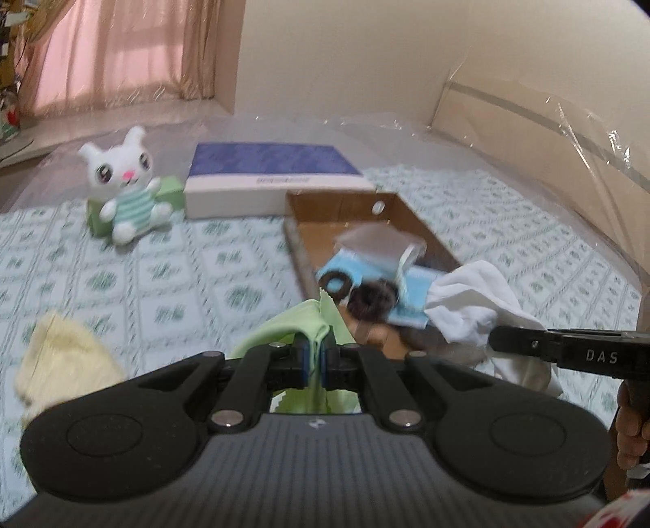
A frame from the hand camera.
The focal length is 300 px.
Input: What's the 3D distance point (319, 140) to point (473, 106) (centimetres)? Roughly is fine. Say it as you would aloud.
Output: one hundred ten centimetres
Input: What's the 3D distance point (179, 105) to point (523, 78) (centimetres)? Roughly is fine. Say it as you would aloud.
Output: one hundred ninety centimetres
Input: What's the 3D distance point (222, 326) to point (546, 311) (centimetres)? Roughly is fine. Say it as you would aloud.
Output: fifty-four centimetres
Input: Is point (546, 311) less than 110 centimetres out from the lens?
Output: yes
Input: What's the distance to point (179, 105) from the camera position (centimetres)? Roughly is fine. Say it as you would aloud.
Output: one hundred forty-four centimetres
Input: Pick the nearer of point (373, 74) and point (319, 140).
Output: point (319, 140)
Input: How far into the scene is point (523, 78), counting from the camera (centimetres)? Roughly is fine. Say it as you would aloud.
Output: one hundred eleven centimetres
